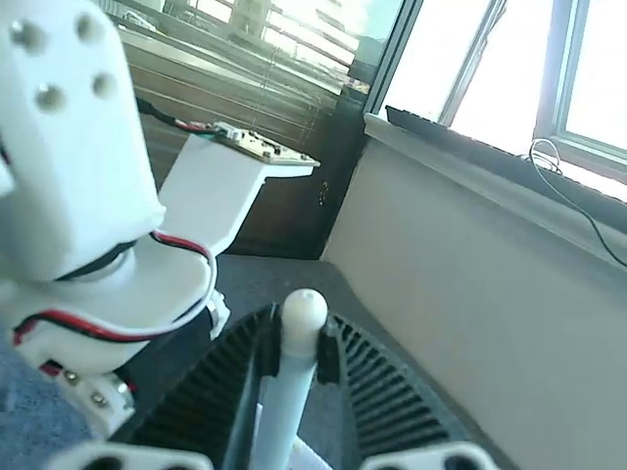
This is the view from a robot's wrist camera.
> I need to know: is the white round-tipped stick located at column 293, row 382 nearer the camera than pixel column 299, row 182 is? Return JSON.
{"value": true}
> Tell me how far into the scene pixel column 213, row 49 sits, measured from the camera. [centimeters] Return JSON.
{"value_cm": 64.5}
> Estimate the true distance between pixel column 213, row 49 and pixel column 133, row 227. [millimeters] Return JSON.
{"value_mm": 609}
